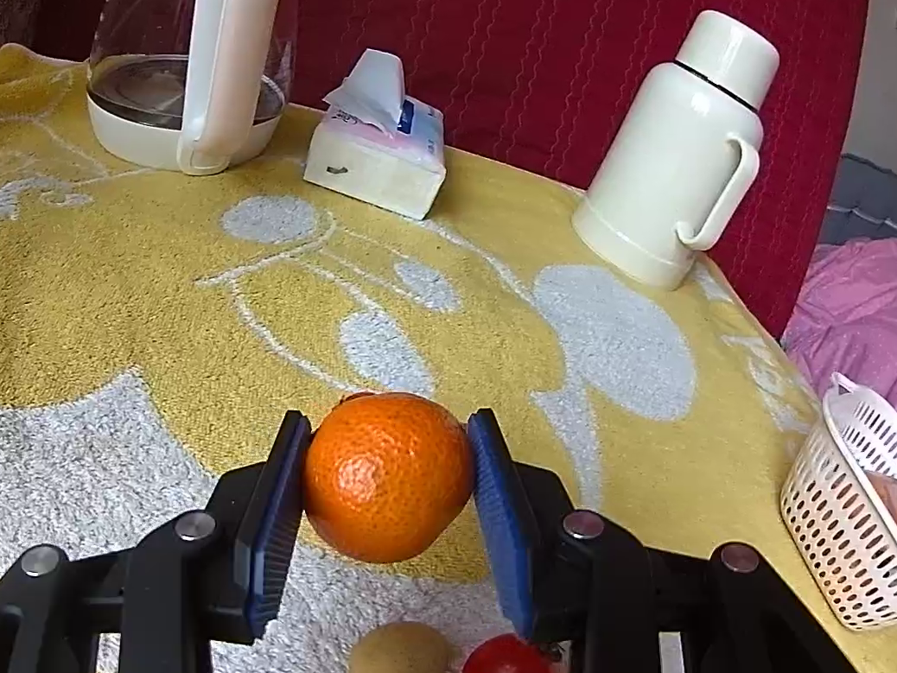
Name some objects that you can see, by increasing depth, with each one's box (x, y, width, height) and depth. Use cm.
- tissue pack: [304, 50, 142, 169], 34.6 cm
- white thermos jug: [573, 10, 206, 279], 37.6 cm

